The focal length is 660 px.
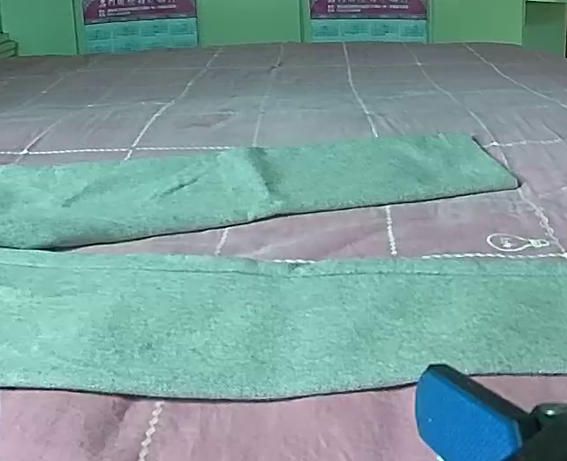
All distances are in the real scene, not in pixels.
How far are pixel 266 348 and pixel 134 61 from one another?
1.156 meters

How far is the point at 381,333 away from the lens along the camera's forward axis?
0.418m

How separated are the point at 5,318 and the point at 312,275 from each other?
0.232 meters

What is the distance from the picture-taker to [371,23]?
6.847ft

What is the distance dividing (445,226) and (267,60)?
847 mm

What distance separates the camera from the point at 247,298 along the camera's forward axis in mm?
472

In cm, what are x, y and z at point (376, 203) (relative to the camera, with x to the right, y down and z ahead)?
(9.1, -2.6, 63.9)

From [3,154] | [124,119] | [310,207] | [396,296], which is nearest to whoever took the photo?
[396,296]

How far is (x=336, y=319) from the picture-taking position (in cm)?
44.0

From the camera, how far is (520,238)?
55.3 cm

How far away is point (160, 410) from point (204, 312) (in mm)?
110

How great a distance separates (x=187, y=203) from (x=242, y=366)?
294 mm

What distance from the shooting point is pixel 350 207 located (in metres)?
0.631

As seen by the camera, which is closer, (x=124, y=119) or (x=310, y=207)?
(x=310, y=207)

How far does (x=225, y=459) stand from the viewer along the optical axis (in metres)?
0.320

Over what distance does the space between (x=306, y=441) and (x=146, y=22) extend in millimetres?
1980

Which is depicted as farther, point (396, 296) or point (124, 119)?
point (124, 119)

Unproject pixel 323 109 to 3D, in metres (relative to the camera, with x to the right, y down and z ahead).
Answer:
(0.060, -0.175, 0.951)

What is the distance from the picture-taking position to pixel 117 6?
2.059 m

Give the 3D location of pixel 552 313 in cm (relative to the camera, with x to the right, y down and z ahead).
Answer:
(18.8, 5.8, 43.0)

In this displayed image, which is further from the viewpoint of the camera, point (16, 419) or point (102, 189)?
point (102, 189)

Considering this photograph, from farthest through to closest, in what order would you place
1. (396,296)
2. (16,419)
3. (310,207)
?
1. (310,207)
2. (396,296)
3. (16,419)

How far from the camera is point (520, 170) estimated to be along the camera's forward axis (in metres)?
0.704
